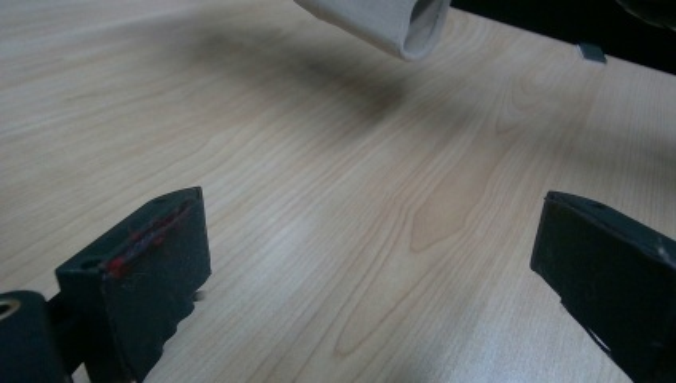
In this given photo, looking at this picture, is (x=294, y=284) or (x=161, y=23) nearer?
(x=294, y=284)

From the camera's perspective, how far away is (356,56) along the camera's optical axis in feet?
1.00

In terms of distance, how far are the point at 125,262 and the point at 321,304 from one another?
89 millimetres

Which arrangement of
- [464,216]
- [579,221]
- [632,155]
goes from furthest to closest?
[632,155] > [464,216] > [579,221]

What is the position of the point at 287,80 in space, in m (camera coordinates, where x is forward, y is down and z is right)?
(0.262, -0.084, -0.038)

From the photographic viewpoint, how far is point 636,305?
0.206 ft

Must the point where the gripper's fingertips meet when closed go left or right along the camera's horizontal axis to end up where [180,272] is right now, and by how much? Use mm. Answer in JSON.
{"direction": "left", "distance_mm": 43}

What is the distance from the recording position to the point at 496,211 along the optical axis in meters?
0.18

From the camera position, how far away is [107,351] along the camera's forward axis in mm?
56

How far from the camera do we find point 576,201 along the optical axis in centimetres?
7.9

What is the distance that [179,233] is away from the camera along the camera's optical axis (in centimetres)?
7.3

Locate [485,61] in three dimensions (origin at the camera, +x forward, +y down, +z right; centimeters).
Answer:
(32.6, -12.3, 13.9)

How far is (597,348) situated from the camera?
0.437 ft

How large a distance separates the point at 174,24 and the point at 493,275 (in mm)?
335

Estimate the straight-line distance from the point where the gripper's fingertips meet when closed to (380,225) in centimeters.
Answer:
5.6

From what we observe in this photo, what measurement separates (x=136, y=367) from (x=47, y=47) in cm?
31.3

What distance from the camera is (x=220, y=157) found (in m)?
0.19

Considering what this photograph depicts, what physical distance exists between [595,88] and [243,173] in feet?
1.04

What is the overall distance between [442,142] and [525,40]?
24.6 cm

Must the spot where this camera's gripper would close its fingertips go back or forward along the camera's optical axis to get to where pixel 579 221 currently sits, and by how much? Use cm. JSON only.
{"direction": "back", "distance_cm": 3.9}

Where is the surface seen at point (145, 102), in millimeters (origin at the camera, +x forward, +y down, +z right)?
(223, -58, -125)

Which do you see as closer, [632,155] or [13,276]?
[13,276]

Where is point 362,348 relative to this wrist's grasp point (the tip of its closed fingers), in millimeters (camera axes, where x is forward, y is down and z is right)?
(12, 49, -1)

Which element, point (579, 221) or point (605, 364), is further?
point (605, 364)

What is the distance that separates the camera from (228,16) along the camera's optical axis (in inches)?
13.56

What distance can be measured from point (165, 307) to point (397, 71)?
269 mm

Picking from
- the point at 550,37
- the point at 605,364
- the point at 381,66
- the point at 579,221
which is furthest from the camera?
the point at 550,37
